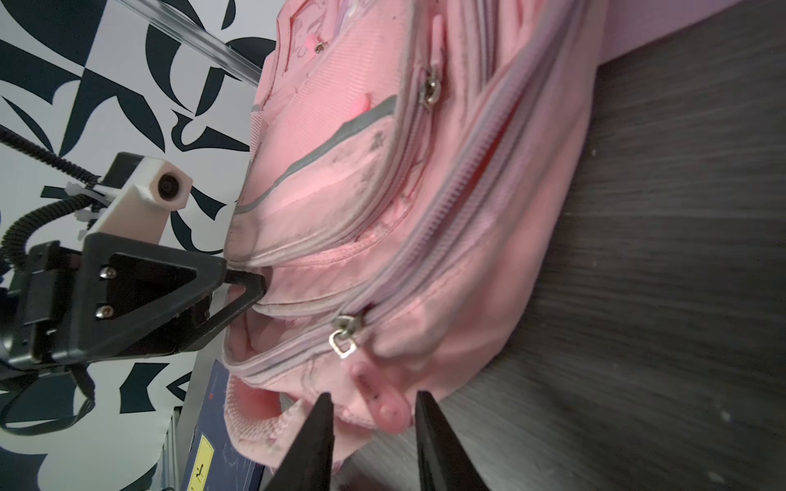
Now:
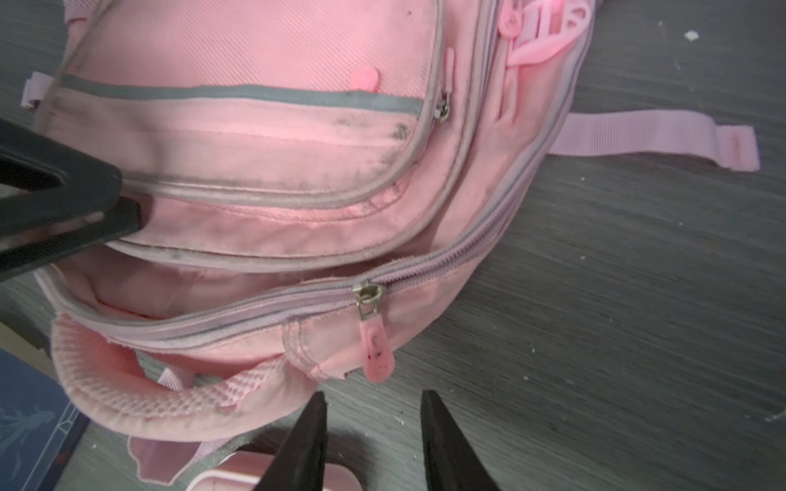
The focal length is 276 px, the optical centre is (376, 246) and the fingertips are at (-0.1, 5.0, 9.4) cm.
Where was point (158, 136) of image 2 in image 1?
[259, 226]
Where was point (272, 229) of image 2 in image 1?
[318, 274]
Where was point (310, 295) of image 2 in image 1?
[315, 333]
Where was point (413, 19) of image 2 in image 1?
[396, 20]
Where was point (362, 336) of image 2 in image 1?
[349, 375]
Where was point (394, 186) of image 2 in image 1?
[402, 197]
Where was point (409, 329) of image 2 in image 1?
[425, 362]
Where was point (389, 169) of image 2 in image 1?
[368, 185]
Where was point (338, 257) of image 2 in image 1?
[351, 291]
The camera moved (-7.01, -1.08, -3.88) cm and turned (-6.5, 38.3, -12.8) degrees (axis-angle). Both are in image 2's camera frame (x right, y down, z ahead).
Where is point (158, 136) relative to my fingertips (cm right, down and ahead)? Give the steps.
Match in image 1: (259, 226)
Lens distortion: small
Without the rotation = (259, 226) rotated by (6.5, -38.3, 12.8) degrees = (-112, 75)
Parallax in x = -112 - 158 = -270 px
Pixels from centre = -112 - 376 = -488 px
Depth = (focal length * move right - pixels from centre * move ahead) / parallax = (276 * (-7.01) - (-488) * (-3.88)) / (-270) = (-1934.76 - 1893.44) / (-270) = -3828.2 / (-270) = 14.2 cm
Right of the camera ≈ -11.3 cm
Down from the camera ≈ -5.3 cm
From the fingertips = (right, down, depth) - fingertips = (-11.3, -5.3, 14.2) - (-0.1, 5.0, 9.4) = (-11.2, -10.3, 4.8) cm
Would closing now pinch that exact spot? no
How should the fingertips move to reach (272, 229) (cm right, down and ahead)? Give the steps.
Match in image 1: (318, 274)
Lens distortion: small
Without the rotation = (318, 274) rotated by (6.5, -38.3, 12.8) degrees = (43, 198)
Parallax in x = 43 - 272 = -229 px
Pixels from centre = 43 - 376 = -333 px
Depth = (focal length * move right - pixels from centre * move ahead) / parallax = (276 * (-7.01) - (-333) * (-3.88)) / (-229) = (-1934.76 - 1292.04) / (-229) = -3226.8 / (-229) = 14.1 cm
Right of the camera = (x - centre x) * depth / focal length = (272 - 376) * 14.1 / 276 = -5.3 cm
Down from the camera = (y - centre y) * depth / focal length = (229 - 246) * 14.1 / 276 = -0.9 cm
From the fingertips = (right, down, depth) - fingertips = (-5.3, -0.9, 14.1) - (-0.1, 5.0, 9.4) = (-5.2, -5.9, 4.7) cm
Would closing now pinch that exact spot? no
